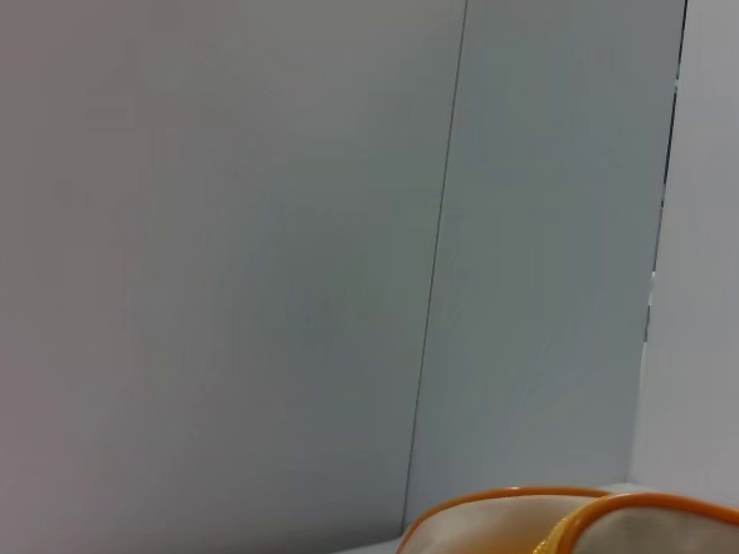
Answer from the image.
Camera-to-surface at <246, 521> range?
That's 53.3 cm.
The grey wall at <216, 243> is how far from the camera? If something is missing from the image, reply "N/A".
Approximately 50.4 cm.
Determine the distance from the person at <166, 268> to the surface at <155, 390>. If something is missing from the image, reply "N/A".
N/A
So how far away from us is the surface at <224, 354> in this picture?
Close to 51.2 cm.
